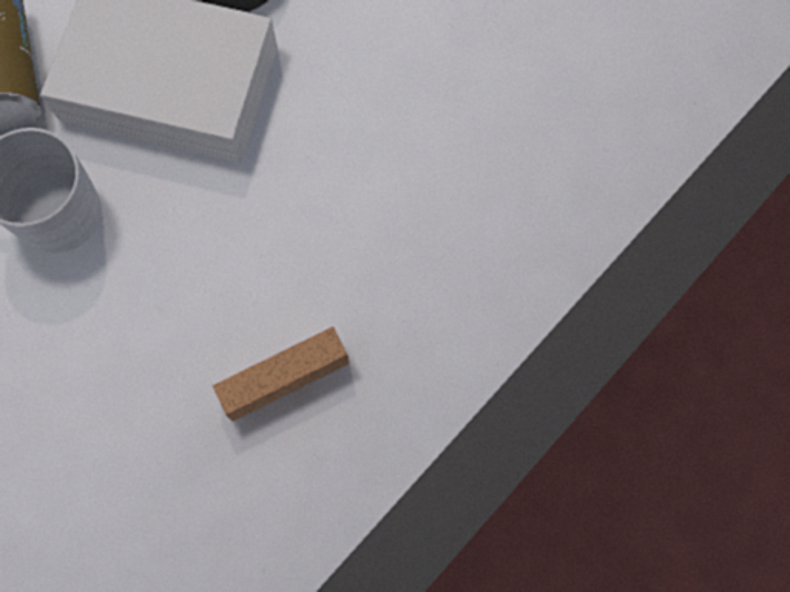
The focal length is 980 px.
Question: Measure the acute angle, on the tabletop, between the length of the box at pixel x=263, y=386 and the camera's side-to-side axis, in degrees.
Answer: about 27 degrees

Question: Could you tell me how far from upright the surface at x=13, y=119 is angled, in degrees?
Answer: about 0 degrees

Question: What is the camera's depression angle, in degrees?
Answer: about 74 degrees

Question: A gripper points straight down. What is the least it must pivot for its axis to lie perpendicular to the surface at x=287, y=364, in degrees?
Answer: about 0 degrees

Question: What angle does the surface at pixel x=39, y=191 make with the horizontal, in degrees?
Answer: about 0 degrees

